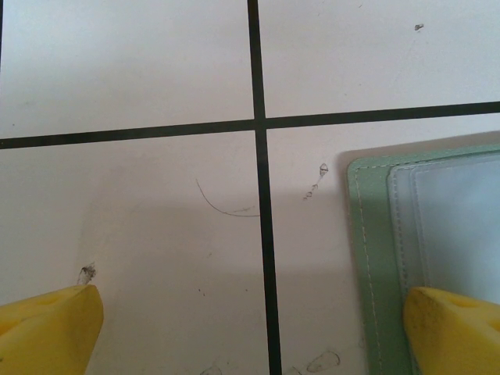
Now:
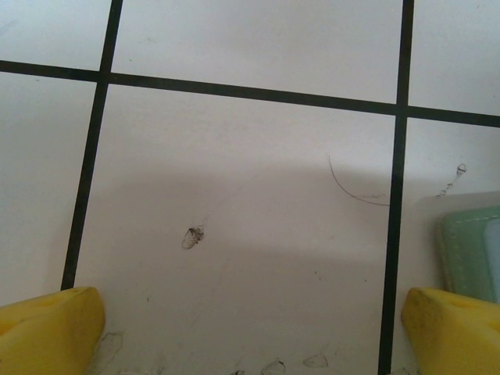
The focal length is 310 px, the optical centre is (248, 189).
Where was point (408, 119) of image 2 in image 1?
[267, 130]
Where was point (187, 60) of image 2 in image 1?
[61, 115]
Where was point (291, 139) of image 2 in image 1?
[161, 170]
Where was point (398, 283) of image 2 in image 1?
[278, 287]
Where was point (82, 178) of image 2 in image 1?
out of view
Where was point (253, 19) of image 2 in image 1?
[115, 66]
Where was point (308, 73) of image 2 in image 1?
[170, 105]
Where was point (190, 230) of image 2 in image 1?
[83, 269]
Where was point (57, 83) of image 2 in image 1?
out of view
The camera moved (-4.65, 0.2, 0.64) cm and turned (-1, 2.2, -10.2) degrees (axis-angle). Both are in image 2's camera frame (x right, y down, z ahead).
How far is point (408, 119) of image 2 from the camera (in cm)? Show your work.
Match in image 1: (267, 130)
Lens distortion: small
Corrected for the turn = (267, 130) rotated by (1, -2.2, 10.2) degrees = (266, 128)
Shift in x = 266 - 408 = -142 px
Pixels from centre = 266 - 248 = 18 px
Depth = (focal length · move right - pixels from centre · move ahead) / shift = (310 · (-4.65) - 18 · 0.64) / (-142) = (-1441.5 - 11.52) / (-142) = -1453.02 / (-142) = 10.2 cm
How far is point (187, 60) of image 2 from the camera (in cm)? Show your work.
Match in image 1: (61, 115)
Lens distortion: small
Corrected for the turn = (61, 115) rotated by (1, -2.2, 10.2) degrees = (61, 73)
Shift in x = 61 - 187 = -126 px
Pixels from centre = 61 - 248 = -187 px
Depth = (focal length · move right - pixels from centre · move ahead) / shift = (310 · (-4.65) - (-187) · 0.64) / (-126) = (-1441.5 - (-119.68)) / (-126) = -1321.82 / (-126) = 10.5 cm
